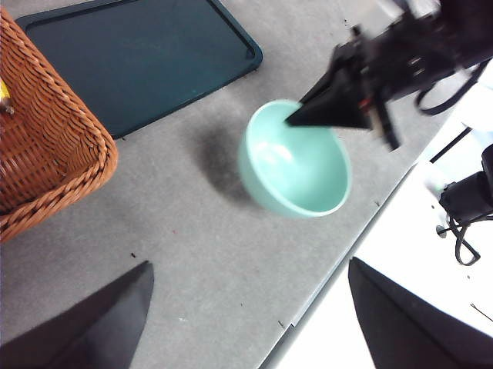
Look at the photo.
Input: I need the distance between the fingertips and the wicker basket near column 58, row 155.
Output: Approximately 0.262 m.
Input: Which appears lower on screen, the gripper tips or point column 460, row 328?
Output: Point column 460, row 328.
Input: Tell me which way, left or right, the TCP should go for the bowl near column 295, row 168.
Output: Right.
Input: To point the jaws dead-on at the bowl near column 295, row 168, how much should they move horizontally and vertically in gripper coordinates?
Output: 0.049 m to the right / 0.052 m down.
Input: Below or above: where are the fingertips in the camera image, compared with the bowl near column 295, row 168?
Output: Below.
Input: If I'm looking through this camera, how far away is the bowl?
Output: Approximately 0.403 m.
